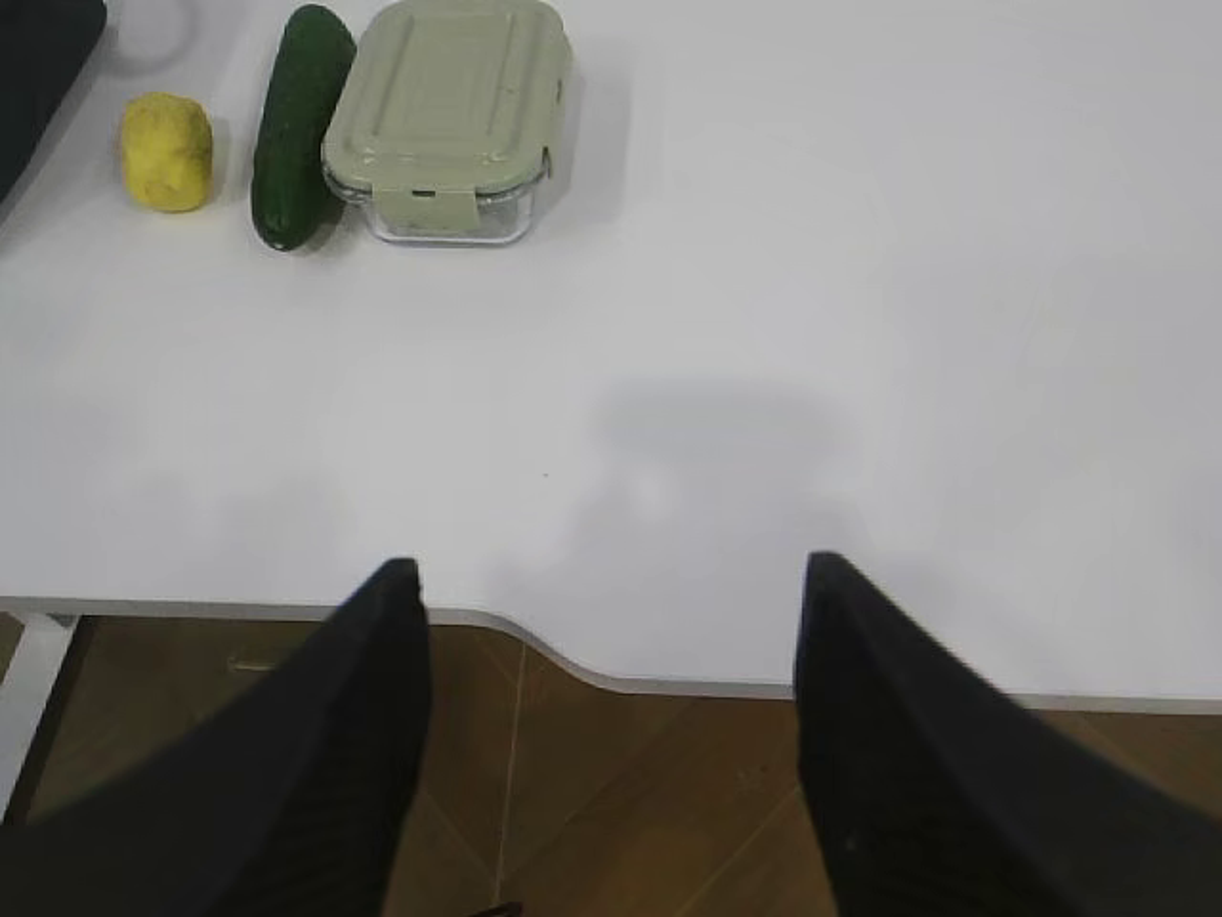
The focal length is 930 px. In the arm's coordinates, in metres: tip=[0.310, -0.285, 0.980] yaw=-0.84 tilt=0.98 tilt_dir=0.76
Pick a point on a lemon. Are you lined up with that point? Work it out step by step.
Lemon: at (165, 151)
Where the gripper would land, going straight down: (627, 854)
Error right in the image: about -0.215 m
Error up in the image: about 0.313 m
Image right, in the arm's axes = (cos(yaw), sin(yaw)) = (cos(-0.84), sin(-0.84)) = (0.667, -0.745)
Image up, in the arm's axes = (-sin(yaw), cos(yaw)) = (0.745, 0.667)
Move = error right * image right + error up * image up = -0.215 * (0.667, -0.745) + 0.313 * (0.745, 0.667) = (0.090, 0.369) m
Target = tip + move = (0.310, -0.285) + (0.090, 0.369) = (0.400, 0.084) m
Length of the move = sqrt(0.090^2 + 0.369^2) = 0.380 m
Lined up (within 0.02 m)? 0.380 >= 0.02, so no
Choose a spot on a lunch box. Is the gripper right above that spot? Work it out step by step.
Lunch box: at (453, 115)
Where the gripper would land, going straight down: (627, 854)
Error right in the image: about -0.072 m
Error up in the image: about 0.306 m
Image right, in the arm's axes = (cos(yaw), sin(yaw)) = (cos(-0.84), sin(-0.84)) = (0.667, -0.745)
Image up, in the arm's axes = (-sin(yaw), cos(yaw)) = (0.745, 0.667)
Move = error right * image right + error up * image up = -0.072 * (0.667, -0.745) + 0.306 * (0.745, 0.667) = (0.180, 0.258) m
Target = tip + move = (0.310, -0.285) + (0.180, 0.258) = (0.490, -0.027) m
Length of the move = sqrt(0.180^2 + 0.258^2) = 0.315 m
Lined up (within 0.02 m)? 0.315 >= 0.02, so no
